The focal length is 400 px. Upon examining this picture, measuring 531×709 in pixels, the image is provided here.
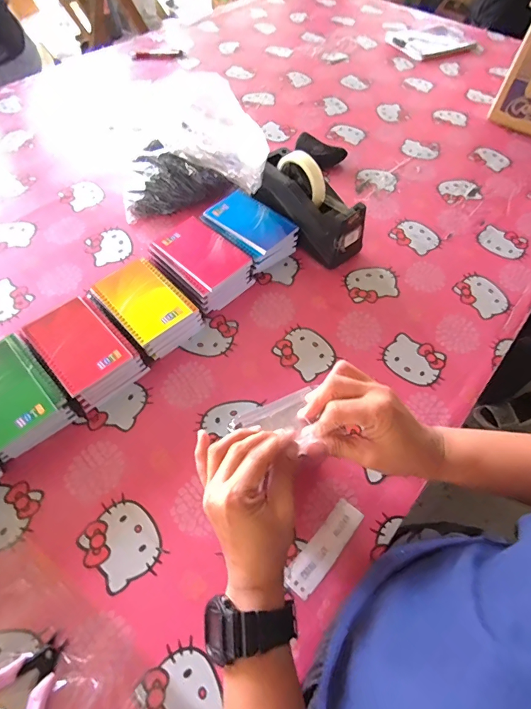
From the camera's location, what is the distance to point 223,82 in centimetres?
63.5

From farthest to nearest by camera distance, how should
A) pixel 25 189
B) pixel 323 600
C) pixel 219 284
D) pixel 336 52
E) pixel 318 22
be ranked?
1. pixel 318 22
2. pixel 336 52
3. pixel 25 189
4. pixel 219 284
5. pixel 323 600

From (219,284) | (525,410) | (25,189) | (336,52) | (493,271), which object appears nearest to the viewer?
(219,284)

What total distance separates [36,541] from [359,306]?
506 mm

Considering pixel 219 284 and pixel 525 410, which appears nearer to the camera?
pixel 219 284

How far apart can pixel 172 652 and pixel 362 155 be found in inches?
34.59

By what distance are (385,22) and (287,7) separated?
0.313 meters

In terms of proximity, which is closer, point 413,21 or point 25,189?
point 25,189

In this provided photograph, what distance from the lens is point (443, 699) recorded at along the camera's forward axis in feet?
0.608

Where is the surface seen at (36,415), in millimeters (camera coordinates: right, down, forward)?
(-257, 69, 445)

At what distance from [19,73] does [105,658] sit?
170.3 cm

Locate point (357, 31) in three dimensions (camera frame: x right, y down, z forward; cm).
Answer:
(27.4, -95.7, 117.5)

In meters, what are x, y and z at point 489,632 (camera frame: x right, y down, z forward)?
(0.113, 0.140, 0.200)

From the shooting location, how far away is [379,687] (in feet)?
0.738

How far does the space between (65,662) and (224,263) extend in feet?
1.598

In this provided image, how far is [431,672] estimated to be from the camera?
0.202 metres

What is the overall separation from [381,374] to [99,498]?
383mm

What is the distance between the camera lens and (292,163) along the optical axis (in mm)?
597

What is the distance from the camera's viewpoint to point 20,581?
397mm

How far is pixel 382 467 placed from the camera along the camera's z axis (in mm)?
321

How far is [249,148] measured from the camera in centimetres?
62.0

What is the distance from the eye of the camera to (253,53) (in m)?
1.067

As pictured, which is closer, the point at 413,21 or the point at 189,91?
the point at 189,91
